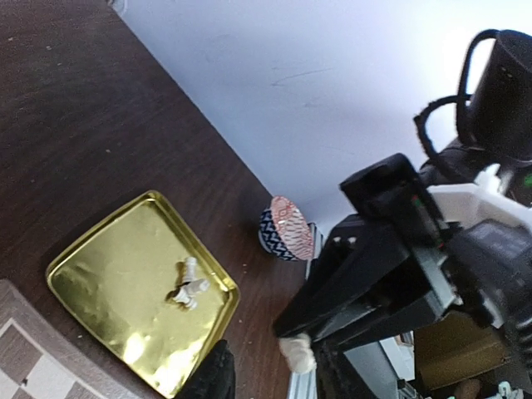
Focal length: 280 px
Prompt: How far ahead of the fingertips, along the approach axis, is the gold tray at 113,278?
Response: Around 0.118 meters forward.

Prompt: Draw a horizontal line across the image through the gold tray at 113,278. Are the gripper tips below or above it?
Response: In the image, the gripper tips are below the gold tray at 113,278.

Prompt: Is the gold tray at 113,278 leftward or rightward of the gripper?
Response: Left, I think.

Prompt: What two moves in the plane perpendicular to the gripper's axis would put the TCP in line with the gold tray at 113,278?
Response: Shift 0.154 meters left and 0.070 meters down.

